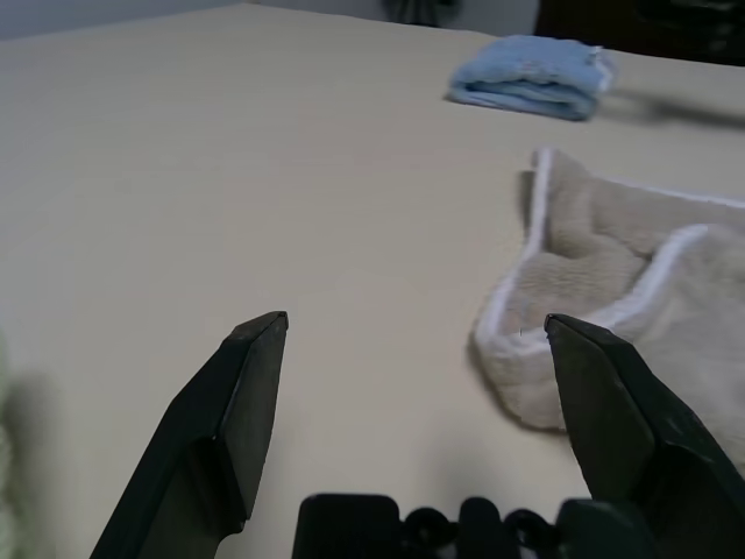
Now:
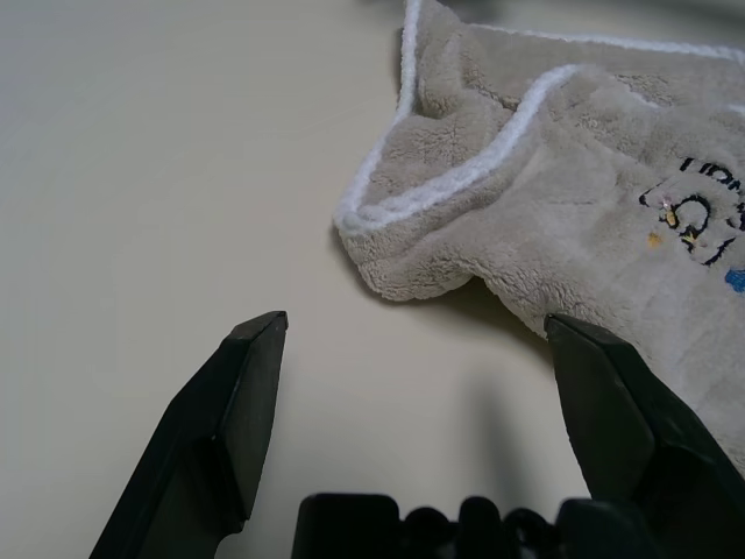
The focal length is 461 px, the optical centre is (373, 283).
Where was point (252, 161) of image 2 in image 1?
[398, 273]
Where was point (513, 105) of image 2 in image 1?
[646, 255]
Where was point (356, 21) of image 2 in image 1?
[488, 162]
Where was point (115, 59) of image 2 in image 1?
[282, 172]
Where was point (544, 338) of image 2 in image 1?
hidden
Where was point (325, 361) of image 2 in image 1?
[468, 475]
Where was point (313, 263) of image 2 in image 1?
[456, 377]
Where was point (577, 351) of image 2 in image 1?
on the gripper
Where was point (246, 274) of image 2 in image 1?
[393, 376]
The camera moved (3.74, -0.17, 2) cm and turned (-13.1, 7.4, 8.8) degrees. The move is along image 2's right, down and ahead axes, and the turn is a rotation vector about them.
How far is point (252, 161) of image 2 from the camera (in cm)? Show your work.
Match in image 1: (398, 273)
Lens distortion: small
With the camera's turn undone = (398, 273) rotated by (13.1, -7.4, -8.8) degrees = (328, 166)
Parallax in x = 328 - 252 = 76 px
Pixels from centre = 328 - 373 = -45 px
Depth = (focal length × move right - pixels from centre × move ahead) / parallax = (461 × 3.74 - (-45) × 2) / 76 = (1724.14 - (-90)) / 76 = 1814.14 / 76 = 23.9 cm
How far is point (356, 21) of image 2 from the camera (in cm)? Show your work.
Match in image 1: (488, 162)
Lens distortion: small
With the camera's turn undone = (488, 162) rotated by (13.1, -7.4, -8.8) degrees = (405, 31)
Parallax in x = 405 - 356 = 49 px
Pixels from centre = 405 - 373 = 32 px
Depth = (focal length × move right - pixels from centre × move ahead) / parallax = (461 × 3.74 - 32 × 2) / 49 = (1724.14 - 64) / 49 = 1660.14 / 49 = 33.9 cm
